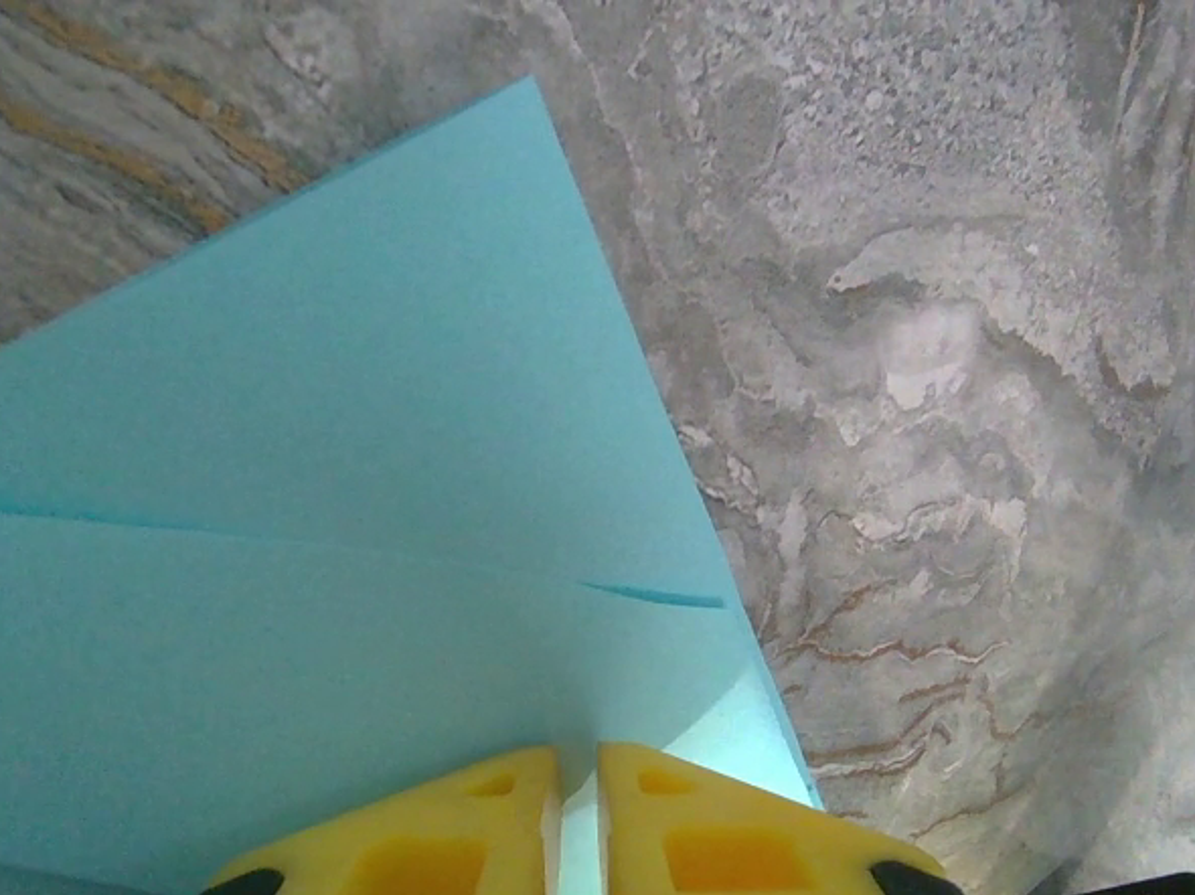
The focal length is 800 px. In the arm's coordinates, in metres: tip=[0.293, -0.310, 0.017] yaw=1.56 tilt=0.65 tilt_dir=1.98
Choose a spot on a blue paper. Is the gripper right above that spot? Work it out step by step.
Blue paper: at (306, 527)
Where the gripper would land: (559, 777)
Gap right in the image ≈ -0.027 m
Gap up in the image ≈ 0.035 m
Image right, in the arm's axes = (cos(yaw), sin(yaw)) = (cos(1.56), sin(1.56)) = (0.011, 1.000)
Image up, in the arm's axes = (-sin(yaw), cos(yaw)) = (-1.000, 0.011)
Move = gap right × image right + gap up × image up = -0.027 × (0.011, 1.000) + 0.035 × (-1.000, 0.011) = (-0.035, -0.027) m
New position = tip + move = (0.293, -0.310) + (-0.035, -0.027) = (0.258, -0.337) m
Distance to move = √((-0.035)² + (-0.027)²) = 0.044 m
Lined up (within 0.02 m)? 0.044 ≥ 0.02, so no
